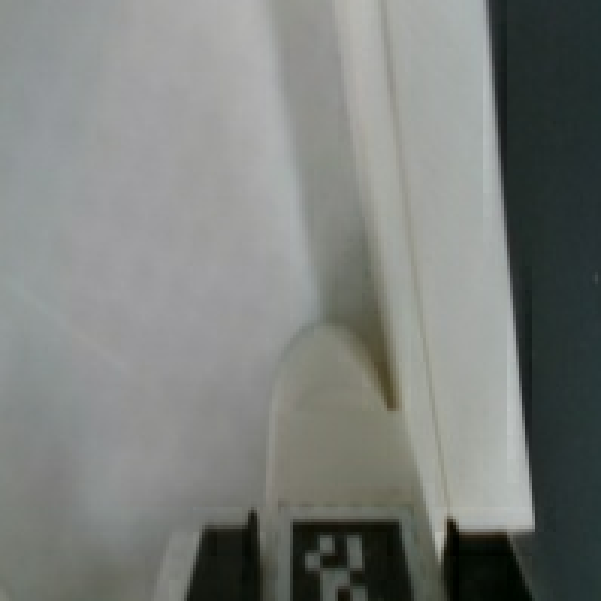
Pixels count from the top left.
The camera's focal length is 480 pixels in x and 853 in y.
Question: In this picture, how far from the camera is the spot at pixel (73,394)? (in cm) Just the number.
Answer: 13.4

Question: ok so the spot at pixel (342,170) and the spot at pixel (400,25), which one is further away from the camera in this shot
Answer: spot at pixel (342,170)

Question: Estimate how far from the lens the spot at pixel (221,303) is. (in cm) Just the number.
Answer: 13.2

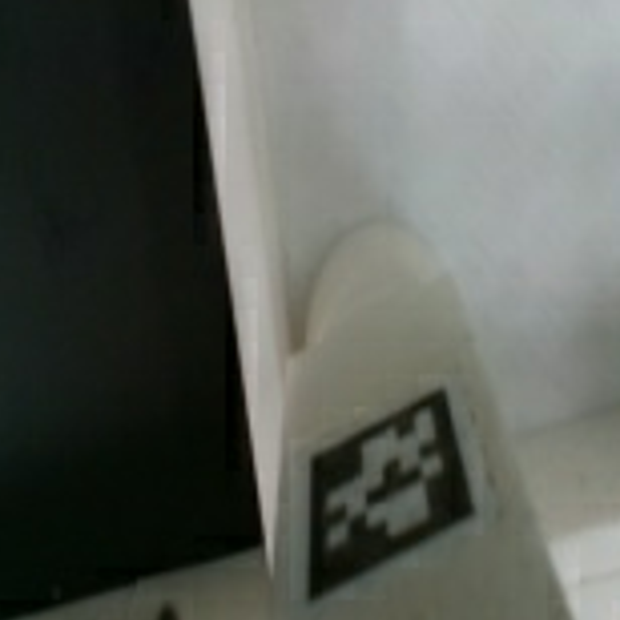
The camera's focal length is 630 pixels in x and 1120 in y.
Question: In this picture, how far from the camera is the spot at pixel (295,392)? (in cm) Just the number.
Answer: 10.8

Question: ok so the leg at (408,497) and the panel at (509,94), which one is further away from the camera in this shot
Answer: panel

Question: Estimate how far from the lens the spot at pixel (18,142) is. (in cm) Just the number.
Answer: 13.8

